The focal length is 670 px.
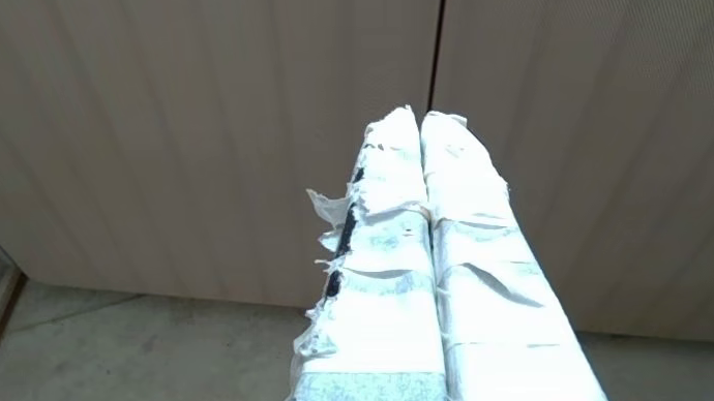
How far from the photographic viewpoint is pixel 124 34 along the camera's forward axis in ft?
1.410

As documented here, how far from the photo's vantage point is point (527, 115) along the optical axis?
45.8 cm

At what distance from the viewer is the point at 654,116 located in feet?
1.461

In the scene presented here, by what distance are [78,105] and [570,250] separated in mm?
426

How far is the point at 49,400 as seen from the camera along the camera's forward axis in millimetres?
757

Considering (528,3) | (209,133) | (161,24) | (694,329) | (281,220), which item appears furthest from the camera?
(694,329)

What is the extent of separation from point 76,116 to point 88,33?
9.6 cm

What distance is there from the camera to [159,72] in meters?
0.457

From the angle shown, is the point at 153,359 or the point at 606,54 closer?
the point at 606,54

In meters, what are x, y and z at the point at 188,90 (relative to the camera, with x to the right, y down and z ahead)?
(-0.117, -0.077, 0.469)

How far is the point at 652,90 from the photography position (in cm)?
42.5

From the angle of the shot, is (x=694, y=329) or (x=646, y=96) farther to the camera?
(x=694, y=329)

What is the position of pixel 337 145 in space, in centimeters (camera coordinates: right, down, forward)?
(-1.4, -4.2, 50.6)

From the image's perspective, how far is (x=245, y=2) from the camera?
1.305ft

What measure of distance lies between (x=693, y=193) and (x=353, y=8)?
12.03 inches

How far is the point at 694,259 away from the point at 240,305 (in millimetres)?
500

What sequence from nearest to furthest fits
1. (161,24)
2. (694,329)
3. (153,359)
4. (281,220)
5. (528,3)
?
1. (528,3)
2. (161,24)
3. (281,220)
4. (694,329)
5. (153,359)

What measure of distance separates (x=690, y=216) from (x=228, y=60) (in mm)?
381

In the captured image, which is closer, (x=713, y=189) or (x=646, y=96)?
(x=646, y=96)

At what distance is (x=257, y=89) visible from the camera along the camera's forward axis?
46.1 centimetres

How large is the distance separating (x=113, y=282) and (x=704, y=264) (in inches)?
23.70

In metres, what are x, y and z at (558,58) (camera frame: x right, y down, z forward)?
(0.123, -0.087, 0.410)

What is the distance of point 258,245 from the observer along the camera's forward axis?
65.1 centimetres
